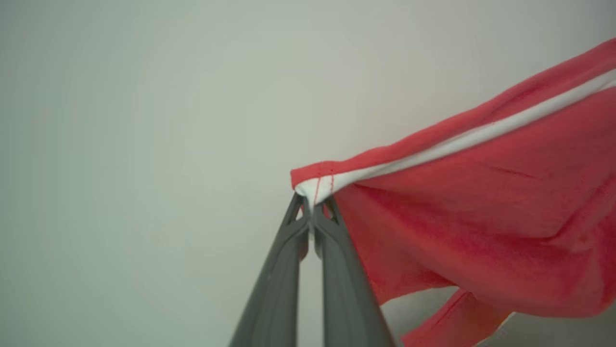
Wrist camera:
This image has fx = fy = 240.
Query: How far does the surface at (172, 305) lie from the point of view of this shot? [meters] Leave out the unit.
Result: 0.264
Query: Could you tell me how far apart the surface at (226, 259) and the surface at (96, 160) really are? [meters] Leave out the unit.
Result: 0.164
Query: Checking: how far is the surface at (86, 150) from my camera right now? [meters] Leave out the unit.
Result: 0.209
Query: Which of the surface at (148, 178) and the surface at (226, 259) is at the front, depth-wise?
Result: surface at (148, 178)
Query: How far off is the surface at (96, 160) from whoever took this picture? [meters] Leave out the unit.
Result: 0.213
Query: What's the distance to the surface at (94, 44) from the camera position? [meters] Leave out the unit.
Result: 0.256
Query: Report the depth value at the surface at (167, 47). [meters] Leave out the unit.
Result: 0.274
